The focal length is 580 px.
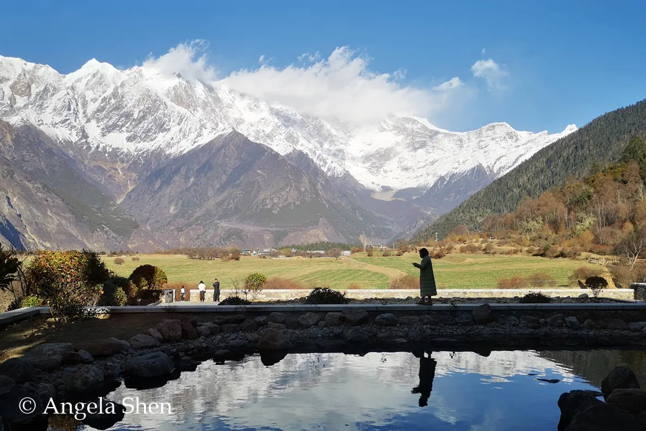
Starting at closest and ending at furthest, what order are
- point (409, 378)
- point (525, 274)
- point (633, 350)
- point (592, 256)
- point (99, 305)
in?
point (409, 378)
point (633, 350)
point (99, 305)
point (525, 274)
point (592, 256)

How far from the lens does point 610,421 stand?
955 centimetres

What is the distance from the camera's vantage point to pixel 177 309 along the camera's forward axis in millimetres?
21859

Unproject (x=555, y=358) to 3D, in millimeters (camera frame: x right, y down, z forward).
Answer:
(7126, 4401, 17703)

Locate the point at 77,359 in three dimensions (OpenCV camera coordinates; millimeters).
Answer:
(-6636, 3900, 15617)

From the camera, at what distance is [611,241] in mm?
77188

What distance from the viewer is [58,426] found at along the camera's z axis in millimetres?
11852

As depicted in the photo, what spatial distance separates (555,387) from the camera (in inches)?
568

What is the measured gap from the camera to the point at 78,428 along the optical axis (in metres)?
11.8

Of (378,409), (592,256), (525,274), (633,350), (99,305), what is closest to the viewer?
(378,409)

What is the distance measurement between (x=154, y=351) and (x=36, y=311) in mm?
5455

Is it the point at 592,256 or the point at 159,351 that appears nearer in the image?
the point at 159,351

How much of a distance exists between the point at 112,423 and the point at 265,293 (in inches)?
987

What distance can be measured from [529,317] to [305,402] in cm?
1208

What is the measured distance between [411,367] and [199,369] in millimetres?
6128

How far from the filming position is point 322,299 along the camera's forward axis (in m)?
25.1

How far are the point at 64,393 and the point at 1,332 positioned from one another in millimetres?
5417

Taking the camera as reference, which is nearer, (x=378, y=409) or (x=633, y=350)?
(x=378, y=409)

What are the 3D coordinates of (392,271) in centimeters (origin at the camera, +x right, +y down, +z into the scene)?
(861, 689, 7150)

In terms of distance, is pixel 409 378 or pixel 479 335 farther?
pixel 479 335

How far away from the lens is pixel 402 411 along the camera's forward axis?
12820mm

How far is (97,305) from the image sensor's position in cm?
2334

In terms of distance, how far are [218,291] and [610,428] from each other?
26.9 meters
